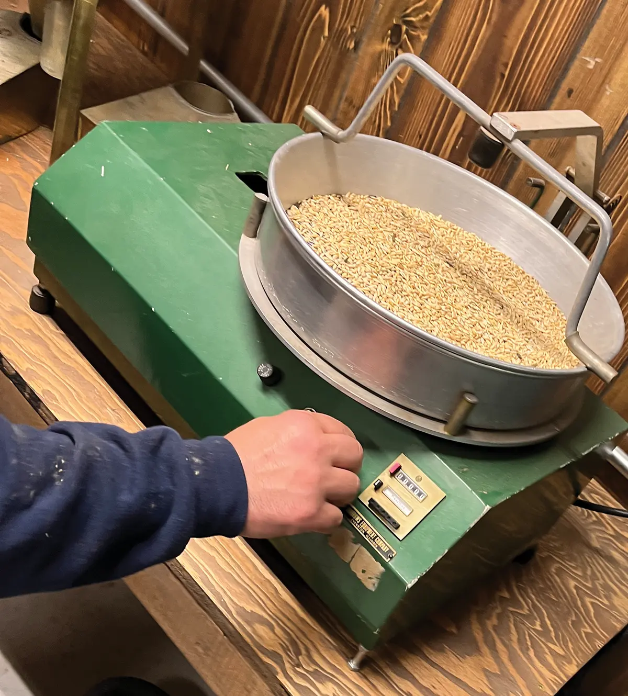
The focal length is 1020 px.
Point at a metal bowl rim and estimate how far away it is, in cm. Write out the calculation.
Position in the image: (379, 308)
Endpoints: (268, 177), (585, 369)
Span in the image = √((585 − 268)² + (369 − 177)²) = 371 px
Real span ≈ 29.3 cm
Depth = focal length × real span / span in the image = 1020 × 29.3 / 371 = 80.6 cm
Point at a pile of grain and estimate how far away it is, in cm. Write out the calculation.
Position in the image: (436, 277)
Endpoints: (298, 204), (578, 362)
Span in the image = √((578 − 298)² + (362 − 204)²) = 322 px
Real span ≈ 29.9 cm
Depth = focal length × real span / span in the image = 1020 × 29.9 / 322 = 94.7 cm
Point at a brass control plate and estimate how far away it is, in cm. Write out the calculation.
Position in the image: (401, 496)
Endpoints: (373, 514), (429, 479)
Span in the image = √((429 − 373)² + (514 − 479)²) = 66 px
Real span ≈ 5.4 cm
Depth = focal length × real span / span in the image = 1020 × 5.4 / 66 = 83.5 cm
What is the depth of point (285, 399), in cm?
89.0
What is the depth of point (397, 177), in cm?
105.1
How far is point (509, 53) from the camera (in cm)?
119.0
